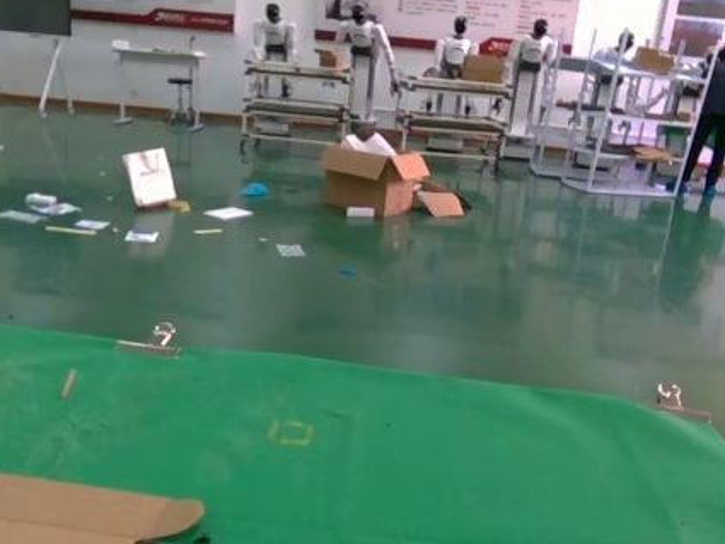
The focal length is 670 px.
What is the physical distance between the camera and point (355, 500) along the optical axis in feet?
1.786

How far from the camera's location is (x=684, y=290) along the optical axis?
9.897 feet

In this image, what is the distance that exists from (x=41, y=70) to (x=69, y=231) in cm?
248.5

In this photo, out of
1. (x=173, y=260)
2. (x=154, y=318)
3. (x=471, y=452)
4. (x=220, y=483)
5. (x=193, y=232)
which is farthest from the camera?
(x=193, y=232)

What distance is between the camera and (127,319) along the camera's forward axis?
233.6 cm

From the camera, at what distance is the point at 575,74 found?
449.4 cm

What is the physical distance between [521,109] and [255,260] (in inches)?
96.14

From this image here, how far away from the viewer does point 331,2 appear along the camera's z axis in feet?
14.797

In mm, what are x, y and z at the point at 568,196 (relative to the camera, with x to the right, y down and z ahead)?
(1362, -495, 4420)

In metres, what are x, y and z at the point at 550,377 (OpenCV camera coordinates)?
(0.620, 0.350, 2.210)

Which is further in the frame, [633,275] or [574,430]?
[633,275]

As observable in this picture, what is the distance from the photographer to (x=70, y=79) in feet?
16.309

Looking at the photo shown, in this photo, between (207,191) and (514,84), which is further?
(514,84)

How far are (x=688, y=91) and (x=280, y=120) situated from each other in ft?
9.589

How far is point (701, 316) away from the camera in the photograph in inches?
108.07

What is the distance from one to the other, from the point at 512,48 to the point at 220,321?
3.010 meters

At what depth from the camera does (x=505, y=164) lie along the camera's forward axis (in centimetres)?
495.3

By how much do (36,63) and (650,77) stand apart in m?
4.350

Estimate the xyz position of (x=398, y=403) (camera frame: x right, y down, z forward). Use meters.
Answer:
(0.037, 0.138, 0.703)

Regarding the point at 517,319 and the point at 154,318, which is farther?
the point at 517,319

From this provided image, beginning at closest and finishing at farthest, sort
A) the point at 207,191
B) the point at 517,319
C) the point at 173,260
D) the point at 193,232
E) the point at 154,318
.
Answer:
1. the point at 154,318
2. the point at 517,319
3. the point at 173,260
4. the point at 193,232
5. the point at 207,191

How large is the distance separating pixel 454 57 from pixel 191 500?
4.303 meters

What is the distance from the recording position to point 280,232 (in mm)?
3514
